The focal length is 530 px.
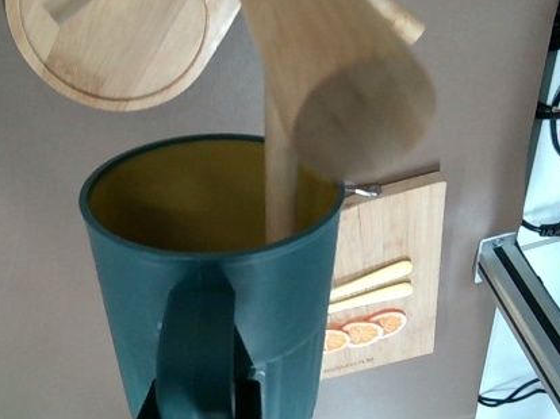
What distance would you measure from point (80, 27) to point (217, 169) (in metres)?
0.209

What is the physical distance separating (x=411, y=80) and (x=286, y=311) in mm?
80

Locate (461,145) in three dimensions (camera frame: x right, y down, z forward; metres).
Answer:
(0.165, -0.058, 0.495)

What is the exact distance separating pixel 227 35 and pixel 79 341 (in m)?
0.400

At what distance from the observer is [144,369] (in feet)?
0.490

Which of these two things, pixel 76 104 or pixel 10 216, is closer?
pixel 76 104

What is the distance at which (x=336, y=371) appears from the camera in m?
0.718

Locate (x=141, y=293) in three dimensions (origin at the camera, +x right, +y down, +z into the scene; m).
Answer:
(-0.036, 0.022, 0.133)

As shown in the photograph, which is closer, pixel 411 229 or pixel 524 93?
pixel 524 93

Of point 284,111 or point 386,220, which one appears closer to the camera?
point 284,111

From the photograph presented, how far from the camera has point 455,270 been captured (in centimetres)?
63.1

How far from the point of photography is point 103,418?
0.726m

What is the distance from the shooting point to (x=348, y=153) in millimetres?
90

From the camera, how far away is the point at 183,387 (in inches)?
4.40

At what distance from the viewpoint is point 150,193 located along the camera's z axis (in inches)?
7.42

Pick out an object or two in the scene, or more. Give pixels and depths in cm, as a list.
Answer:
- cup (206, 266): 12.6 cm

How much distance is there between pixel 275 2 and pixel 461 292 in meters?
0.626

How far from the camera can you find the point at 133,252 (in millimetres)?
128
